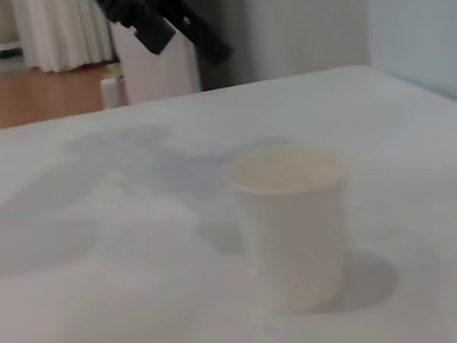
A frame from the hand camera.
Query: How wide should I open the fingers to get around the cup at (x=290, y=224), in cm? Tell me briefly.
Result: The breadth of the cup at (x=290, y=224) is about 6.1 centimetres.
